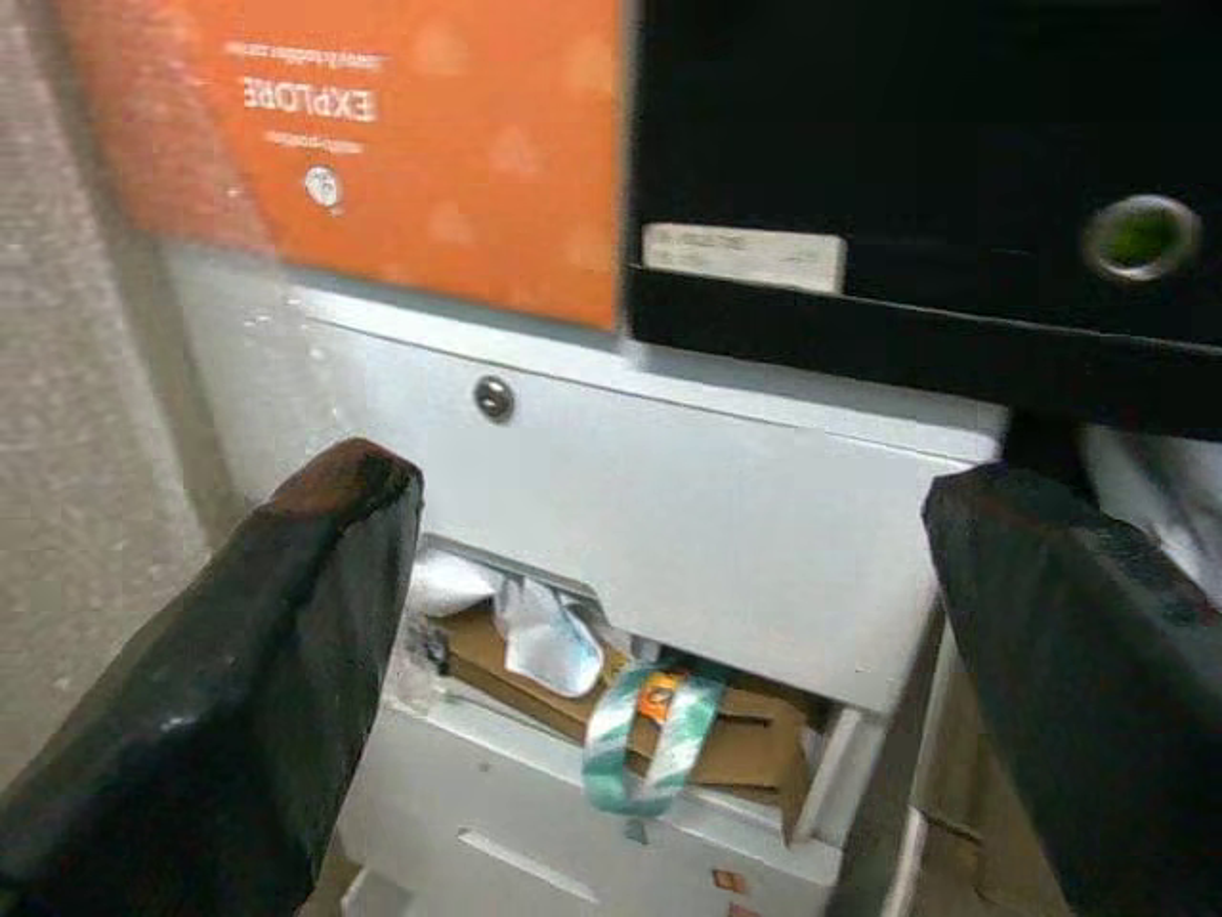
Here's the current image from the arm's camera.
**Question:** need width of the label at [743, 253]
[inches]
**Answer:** It measures about 0.7 inches.

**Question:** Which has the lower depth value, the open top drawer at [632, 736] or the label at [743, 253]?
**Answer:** The label is closer.

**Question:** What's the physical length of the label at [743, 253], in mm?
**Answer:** close to 71 millimeters

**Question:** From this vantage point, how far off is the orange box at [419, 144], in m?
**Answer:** 0.299 meters or so.

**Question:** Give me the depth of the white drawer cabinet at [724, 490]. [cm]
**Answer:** Roughly 33.8 centimeters.

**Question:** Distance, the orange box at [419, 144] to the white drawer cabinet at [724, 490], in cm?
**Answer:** Just about 18.7 centimeters.

